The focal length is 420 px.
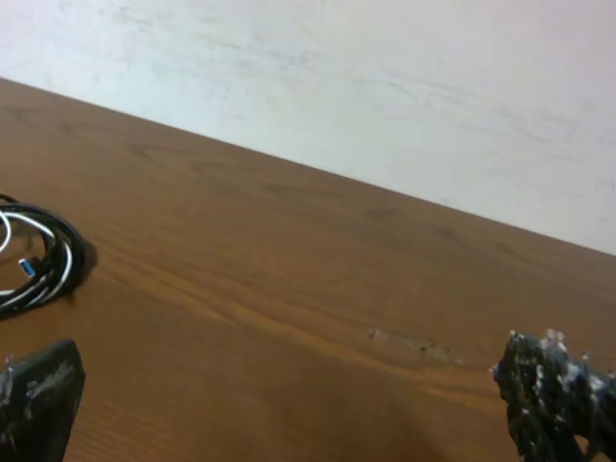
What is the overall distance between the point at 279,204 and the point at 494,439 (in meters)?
0.315

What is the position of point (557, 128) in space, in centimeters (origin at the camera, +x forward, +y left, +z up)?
(54.0, -31.3, 12.9)

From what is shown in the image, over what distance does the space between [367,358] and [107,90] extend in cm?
57.7

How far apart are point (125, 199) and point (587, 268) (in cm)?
54.8

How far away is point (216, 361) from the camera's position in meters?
0.291

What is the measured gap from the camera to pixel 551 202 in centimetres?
58.5

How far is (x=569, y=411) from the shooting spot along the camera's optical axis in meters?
0.076

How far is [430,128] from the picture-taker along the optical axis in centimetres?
56.8

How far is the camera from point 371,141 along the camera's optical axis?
1.943 ft

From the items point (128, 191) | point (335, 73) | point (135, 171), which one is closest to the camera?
point (128, 191)

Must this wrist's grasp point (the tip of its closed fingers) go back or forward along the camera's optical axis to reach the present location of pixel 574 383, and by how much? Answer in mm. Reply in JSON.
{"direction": "back", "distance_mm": 20}

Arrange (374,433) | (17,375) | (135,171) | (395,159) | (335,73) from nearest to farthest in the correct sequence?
1. (17,375)
2. (374,433)
3. (135,171)
4. (335,73)
5. (395,159)

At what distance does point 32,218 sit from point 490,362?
398mm

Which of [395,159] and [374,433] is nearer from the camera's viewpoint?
[374,433]

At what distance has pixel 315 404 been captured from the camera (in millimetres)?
280

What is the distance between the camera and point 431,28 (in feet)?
1.675

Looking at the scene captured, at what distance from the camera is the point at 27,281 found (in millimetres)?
310

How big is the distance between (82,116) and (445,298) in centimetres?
55.4

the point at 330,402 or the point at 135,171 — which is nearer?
the point at 330,402

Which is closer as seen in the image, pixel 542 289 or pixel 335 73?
pixel 542 289

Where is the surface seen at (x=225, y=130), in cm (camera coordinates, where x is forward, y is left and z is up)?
(62.8, 12.7, 15.4)

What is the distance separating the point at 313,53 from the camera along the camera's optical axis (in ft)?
1.802

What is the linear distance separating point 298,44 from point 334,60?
0.053 metres

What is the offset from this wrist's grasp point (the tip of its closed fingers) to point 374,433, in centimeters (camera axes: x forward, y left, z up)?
(17.8, -4.9, -9.7)

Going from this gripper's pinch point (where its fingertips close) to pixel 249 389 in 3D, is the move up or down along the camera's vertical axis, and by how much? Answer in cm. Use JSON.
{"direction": "down", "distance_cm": 7.2}

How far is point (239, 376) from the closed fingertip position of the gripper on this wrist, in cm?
20.5

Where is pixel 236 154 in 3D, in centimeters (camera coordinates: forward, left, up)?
(59.0, 10.2, 10.9)
